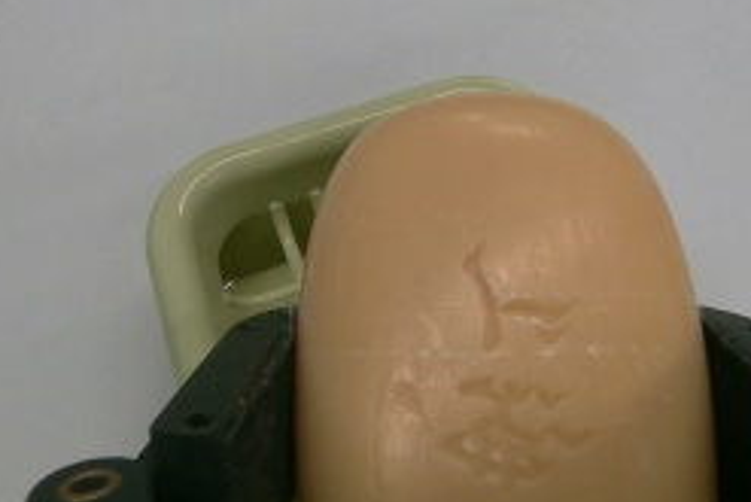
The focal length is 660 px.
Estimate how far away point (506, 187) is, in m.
0.08
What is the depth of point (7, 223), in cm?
15.5
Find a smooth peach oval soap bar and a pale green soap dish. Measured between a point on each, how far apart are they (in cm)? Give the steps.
Smooth peach oval soap bar: at (503, 412), depth ≈ 7.3 cm
Pale green soap dish: at (235, 208), depth ≈ 12.9 cm
Difference across the image ≈ 5.6 cm
Depth difference = 12.9 - 7.3 = 5.6 cm
Straight-line distance = sqrt(difference across the image^2 + depth difference^2) = sqrt(5.6^2 + 5.6^2) = 7.9 cm
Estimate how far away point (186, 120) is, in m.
0.17
